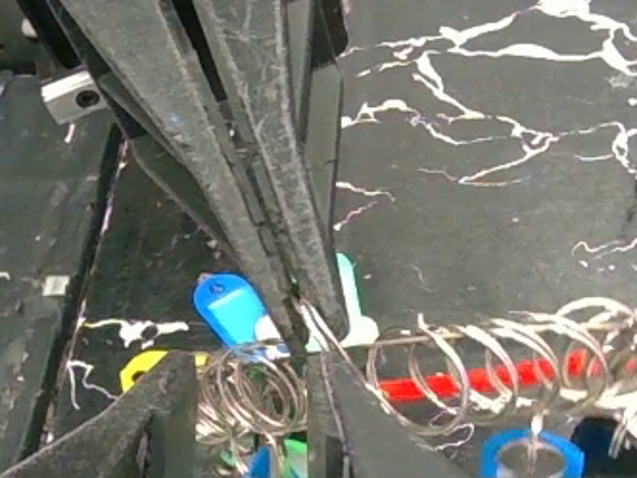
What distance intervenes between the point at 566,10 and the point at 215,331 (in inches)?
7.95

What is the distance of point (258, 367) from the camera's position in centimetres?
19.6

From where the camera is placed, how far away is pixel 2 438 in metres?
0.298

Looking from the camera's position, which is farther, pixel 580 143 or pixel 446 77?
pixel 446 77

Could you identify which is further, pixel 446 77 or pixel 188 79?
pixel 446 77

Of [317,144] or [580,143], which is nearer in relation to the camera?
[317,144]

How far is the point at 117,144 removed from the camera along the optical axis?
1.192 feet

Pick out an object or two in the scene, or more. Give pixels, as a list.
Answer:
- keys (530, 455)
- keyring (513, 358)

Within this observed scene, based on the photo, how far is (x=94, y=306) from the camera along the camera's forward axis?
0.319m

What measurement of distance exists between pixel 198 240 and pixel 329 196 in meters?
0.153

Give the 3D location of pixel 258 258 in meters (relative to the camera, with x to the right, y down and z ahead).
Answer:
(-0.011, 0.004, 0.156)

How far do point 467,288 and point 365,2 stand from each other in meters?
0.152

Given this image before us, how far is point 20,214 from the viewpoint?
0.351 meters

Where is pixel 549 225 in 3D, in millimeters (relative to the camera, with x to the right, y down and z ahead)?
(83, -5, 305)

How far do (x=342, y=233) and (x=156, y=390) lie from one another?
0.661 ft

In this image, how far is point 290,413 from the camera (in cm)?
19.8

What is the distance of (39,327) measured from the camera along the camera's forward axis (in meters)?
0.320

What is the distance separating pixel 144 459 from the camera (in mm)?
107
